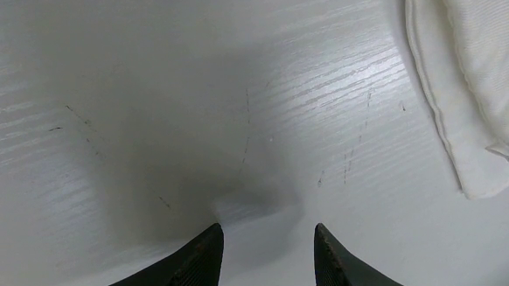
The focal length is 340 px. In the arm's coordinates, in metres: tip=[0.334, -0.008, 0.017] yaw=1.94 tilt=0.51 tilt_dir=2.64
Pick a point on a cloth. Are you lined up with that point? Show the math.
Cloth: pixel (504, 20)
Going straight down, the gripper lands at: (259, 217)
Error right in the picture ≈ 0.091 m
Error up in the picture ≈ 0.080 m
Picture right, in the arm's axes = (cos(yaw), sin(yaw)) = (cos(1.94), sin(1.94)) = (-0.361, 0.933)
Picture up, in the arm's axes = (-sin(yaw), cos(yaw)) = (-0.933, -0.361)
Move = error right · picture right + error up · picture up = 0.091 · (-0.361, 0.933) + 0.080 · (-0.933, -0.361) = (-0.107, 0.056) m
Target = tip + move = (0.334, -0.008) + (-0.107, 0.056) = (0.227, 0.048) m
Length of the move = √((-0.107)² + 0.056²) = 0.121 m
Lined up (within 0.02 m)? 0.121 ≥ 0.02, so no
